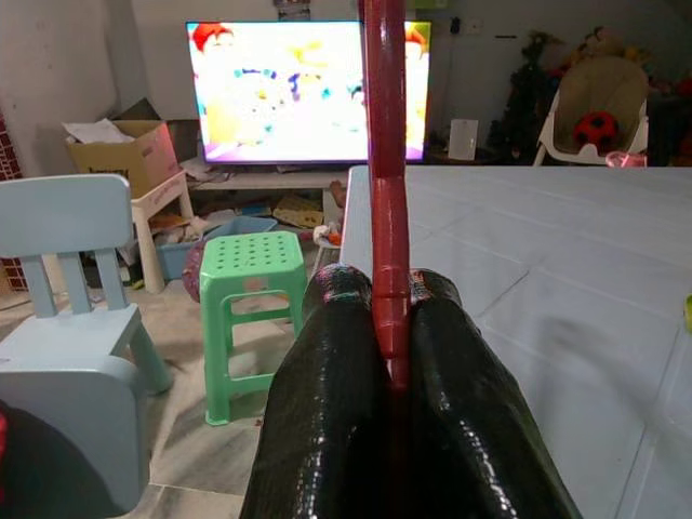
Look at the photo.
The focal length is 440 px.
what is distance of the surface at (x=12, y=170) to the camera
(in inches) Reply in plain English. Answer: Roughly 61.5 inches from the viewpoint.
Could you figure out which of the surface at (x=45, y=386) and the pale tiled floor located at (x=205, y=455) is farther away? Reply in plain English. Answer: The pale tiled floor located at (x=205, y=455) is farther.
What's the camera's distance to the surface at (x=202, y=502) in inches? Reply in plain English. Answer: Close to 37.3 inches.
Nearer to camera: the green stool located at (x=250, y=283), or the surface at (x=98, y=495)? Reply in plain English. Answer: The surface at (x=98, y=495) is nearer.
